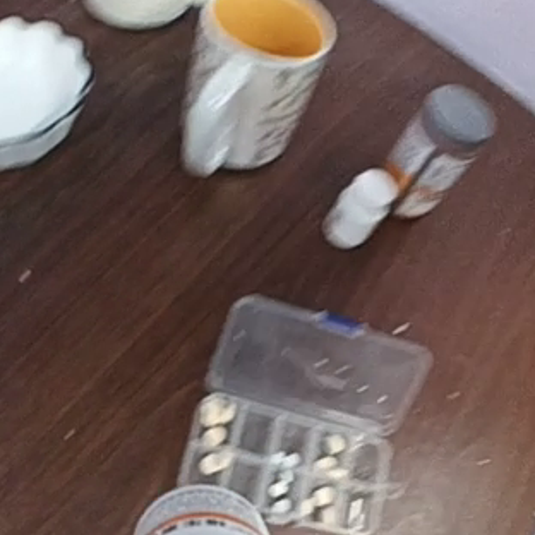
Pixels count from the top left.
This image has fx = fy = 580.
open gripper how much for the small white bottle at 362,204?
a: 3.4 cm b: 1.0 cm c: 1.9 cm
a

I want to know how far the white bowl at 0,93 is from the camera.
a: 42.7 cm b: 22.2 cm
a

